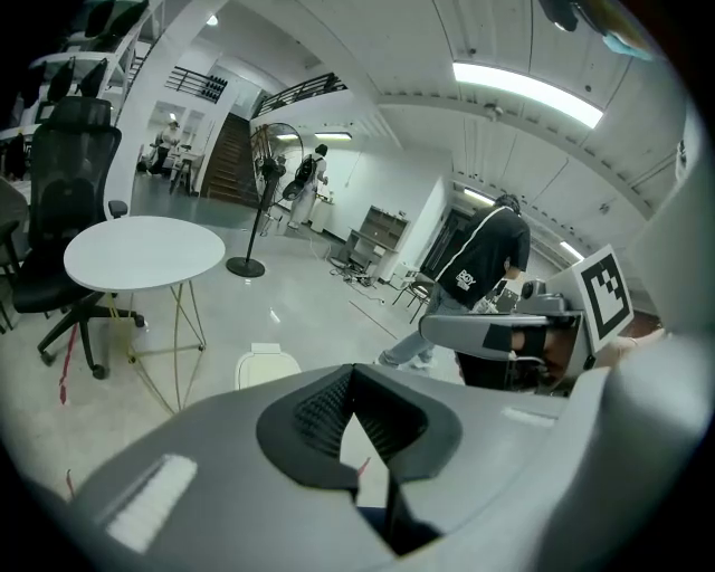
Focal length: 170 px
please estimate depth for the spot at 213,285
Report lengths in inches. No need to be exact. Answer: 46 inches.
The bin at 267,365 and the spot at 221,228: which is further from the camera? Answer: The spot at 221,228.
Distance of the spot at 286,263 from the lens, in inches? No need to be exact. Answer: 87 inches.
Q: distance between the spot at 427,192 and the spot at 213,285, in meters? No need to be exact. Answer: 3.39 meters.
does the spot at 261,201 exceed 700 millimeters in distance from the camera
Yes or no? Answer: Yes.
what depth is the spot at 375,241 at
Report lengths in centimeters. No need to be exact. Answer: 299 centimeters.
